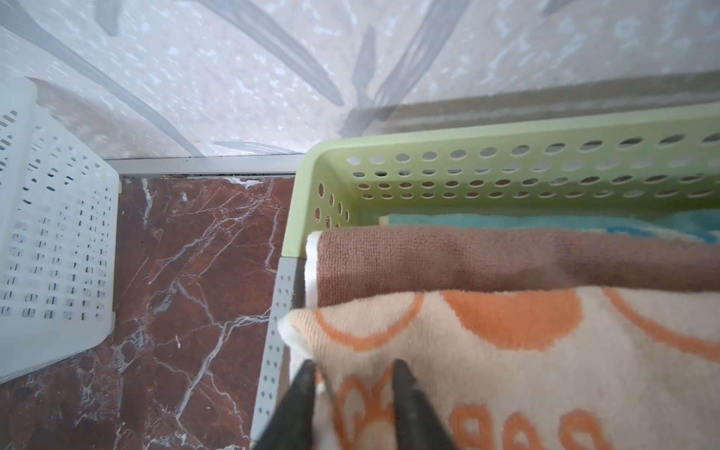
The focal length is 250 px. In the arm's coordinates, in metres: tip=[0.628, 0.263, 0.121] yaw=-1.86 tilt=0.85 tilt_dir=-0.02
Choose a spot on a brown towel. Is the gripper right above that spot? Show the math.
Brown towel: at (371, 261)
Where the gripper would land: (348, 371)
Error right in the image ≈ 0.006 m
Error up in the image ≈ 0.042 m
Image right, in the arm's axes = (cos(yaw), sin(yaw)) = (cos(-1.86), sin(-1.86)) = (-0.285, -0.958)
Image up, in the arm's axes = (-sin(yaw), cos(yaw)) = (0.958, -0.285)
Move = error right · image right + error up · image up = 0.006 · (-0.285, -0.958) + 0.042 · (0.958, -0.285) = (0.039, -0.018) m
Goal = tip + move = (0.628, 0.263) + (0.039, -0.018) = (0.667, 0.245) m
Length of the move = √(0.039² + (-0.018)²) = 0.043 m
Lined up (within 0.02 m)? 0.043 ≥ 0.02, so no
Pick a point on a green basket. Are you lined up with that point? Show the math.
Green basket: at (636, 163)
Where the gripper would land: (348, 371)
Error right in the image ≈ 0.138 m
Error up in the image ≈ 0.086 m
Image right, in the arm's axes = (cos(yaw), sin(yaw)) = (cos(-1.86), sin(-1.86)) = (-0.285, -0.958)
Image up, in the arm's axes = (-sin(yaw), cos(yaw)) = (0.958, -0.285)
Move = error right · image right + error up · image up = 0.138 · (-0.285, -0.958) + 0.086 · (0.958, -0.285) = (0.043, -0.157) m
Goal = tip + move = (0.628, 0.263) + (0.043, -0.157) = (0.671, 0.106) m
Length of the move = √(0.043² + (-0.157)²) = 0.163 m
Lined up (within 0.02 m)? 0.163 ≥ 0.02, so no
